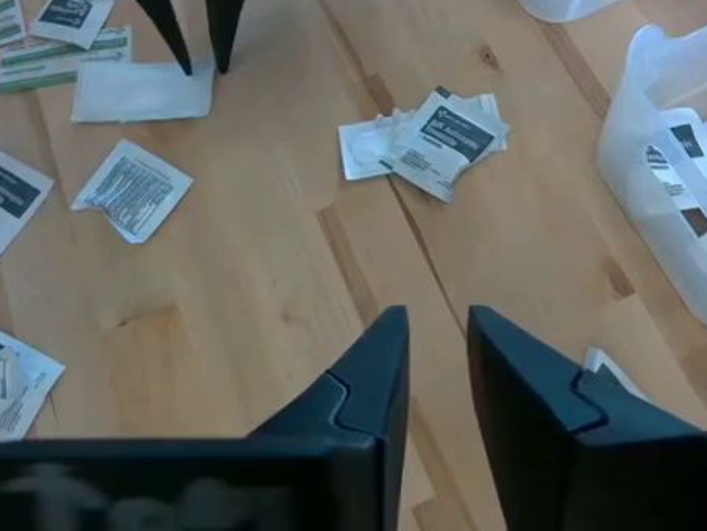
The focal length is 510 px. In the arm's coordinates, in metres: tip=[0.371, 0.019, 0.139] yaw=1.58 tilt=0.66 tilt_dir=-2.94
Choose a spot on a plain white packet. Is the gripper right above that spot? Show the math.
Plain white packet: at (127, 91)
Going straight down, the gripper lands at: (466, 369)
Offset right in the picture ≈ -0.199 m
Offset up in the picture ≈ 0.165 m
Picture right, in the arm's axes = (cos(yaw), sin(yaw)) = (cos(1.58), sin(1.58)) = (-0.009, 1.000)
Picture up, in the arm's axes = (-sin(yaw), cos(yaw)) = (-1.000, -0.009)
Move = offset right × picture right + offset up × picture up = -0.199 × (-0.009, 1.000) + 0.165 × (-1.000, -0.009) = (-0.163, -0.200) m
Goal = tip + move = (0.371, 0.019) + (-0.163, -0.200) = (0.208, -0.181) m
Distance to move = √((-0.163)² + (-0.200)²) = 0.258 m
Lined up (within 0.02 m)? 0.258 ≥ 0.02, so no
